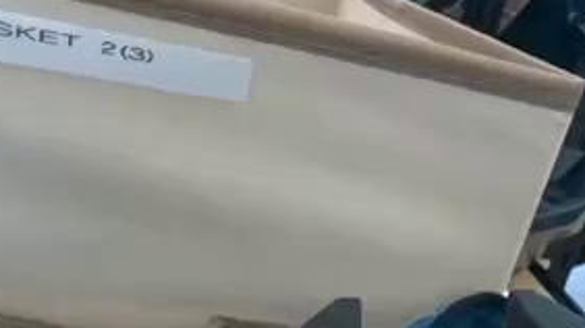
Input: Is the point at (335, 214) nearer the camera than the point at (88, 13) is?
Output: No
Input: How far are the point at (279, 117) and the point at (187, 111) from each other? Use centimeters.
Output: Roughly 2.5 cm
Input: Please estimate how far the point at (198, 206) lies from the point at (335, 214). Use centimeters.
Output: Roughly 4.2 cm
